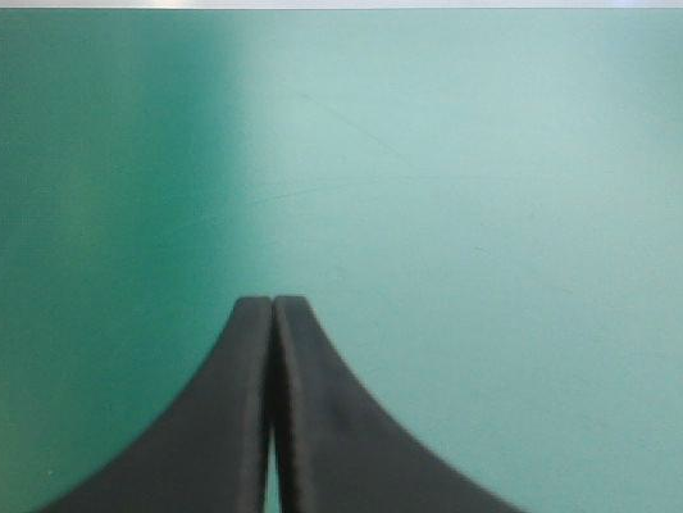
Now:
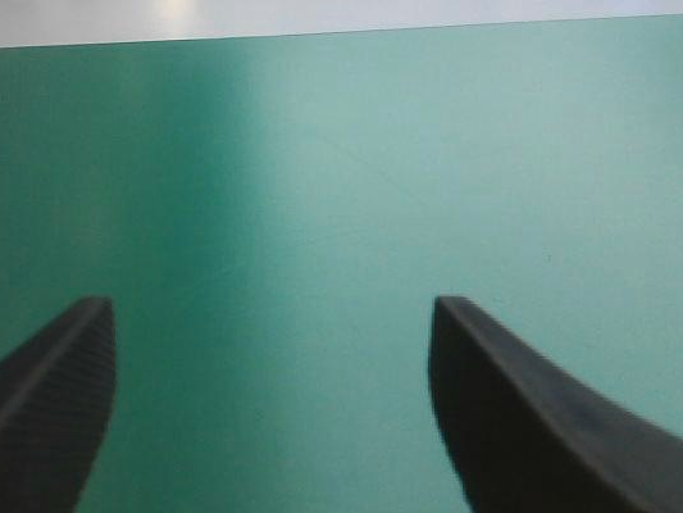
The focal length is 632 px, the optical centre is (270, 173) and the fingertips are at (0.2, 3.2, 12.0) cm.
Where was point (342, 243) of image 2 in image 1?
[328, 194]
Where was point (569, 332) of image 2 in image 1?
[548, 279]
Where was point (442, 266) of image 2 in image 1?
[426, 217]
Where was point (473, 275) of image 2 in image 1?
[456, 226]
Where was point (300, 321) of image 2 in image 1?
[281, 262]
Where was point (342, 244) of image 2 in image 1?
[328, 195]
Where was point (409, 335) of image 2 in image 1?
[391, 275]
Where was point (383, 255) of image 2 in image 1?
[368, 206]
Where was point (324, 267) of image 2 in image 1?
[309, 215]
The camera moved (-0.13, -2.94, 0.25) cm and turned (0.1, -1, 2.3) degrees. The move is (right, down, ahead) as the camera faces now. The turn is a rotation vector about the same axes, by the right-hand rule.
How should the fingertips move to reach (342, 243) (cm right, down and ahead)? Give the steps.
Match in image 1: (328, 194)
Lens distortion: small
Corrected for the turn = (328, 194) rotated by (-0.1, 1, -2.3) degrees = (340, 193)
Disparity in y = 193 - 243 = -50 px
Pixels from centre = 193 - 173 = 20 px
Depth = (focal length * move down - pixels from centre * move ahead) / disparity = (632 * (-2.94) - 20 * 0.25) / (-50) = (-1858.08 - 5) / (-50) = -1863.08 / (-50) = 37.3 cm
Right of the camera = (x - centre x) * depth / focal length = (342 - 270) * 37.3 / 632 = 4.2 cm
Down from the camera = (y - centre y) * depth / focal length = (243 - 173) * 37.3 / 632 = 4.1 cm
Offset = (right, down, depth) - fingertips = (4.2, 4.1, 37.3) - (0.2, 3.2, 12.0) = (4.0, 0.9, 25.3) cm
If I closed now, would that point be between the fingertips? no
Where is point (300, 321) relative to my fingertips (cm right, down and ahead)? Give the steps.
Match in image 1: (281, 262)
Lens distortion: small
Corrected for the turn = (281, 262) rotated by (-0.1, 1, -2.3) degrees = (296, 262)
Disparity in y = 262 - 321 = -59 px
Pixels from centre = 262 - 173 = 89 px
Depth = (focal length * move down - pixels from centre * move ahead) / disparity = (632 * (-2.94) - 89 * 0.25) / (-59) = (-1858.08 - 22.25) / (-59) = -1880.33 / (-59) = 31.9 cm
Right of the camera = (x - centre x) * depth / focal length = (300 - 270) * 31.9 / 632 = 1.5 cm
Down from the camera = (y - centre y) * depth / focal length = (321 - 173) * 31.9 / 632 = 7.5 cm
Offset = (right, down, depth) - fingertips = (1.5, 7.5, 31.9) - (0.2, 3.2, 12.0) = (1.3, 4.3, 19.9) cm
If I closed now, would that point be between the fingertips? no
